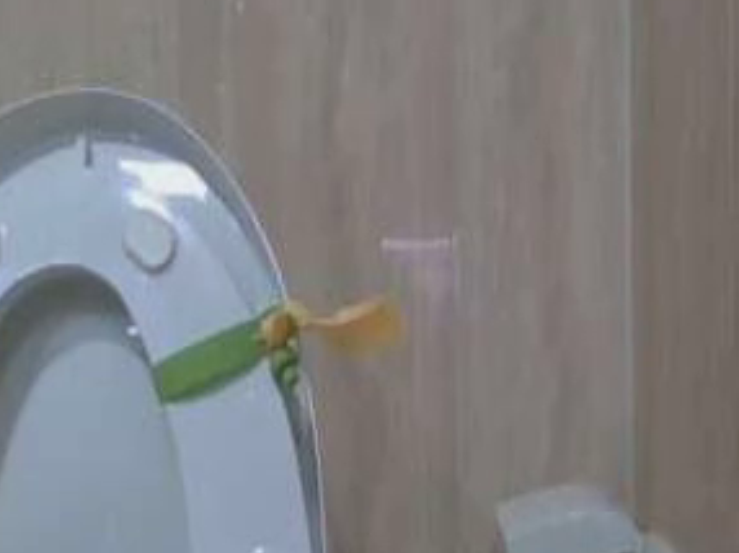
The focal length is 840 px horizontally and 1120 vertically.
From the spot at [523, 357], how far is the spot at [342, 275]?
Options: 0.198m | 0.064m | 0.036m | 0.112m
0.198m
What is the distance between the camera and the spot at [342, 275]?
Options: 0.877m | 0.454m
0.877m
In this photo, does the spot at [189, 409] lie less than 1.1m from the point the shot was taken from?
Options: Yes | No
Yes
Which is closer: the spot at [40, 19], the spot at [55, 135]?
Options: the spot at [40, 19] | the spot at [55, 135]
the spot at [55, 135]
The spot at [409, 83] — depth?
Options: 2.533m | 1.248m | 0.877m | 1.778m
0.877m
Farther one, the spot at [210, 251] or the spot at [523, 357]?
Options: the spot at [523, 357] | the spot at [210, 251]
the spot at [523, 357]
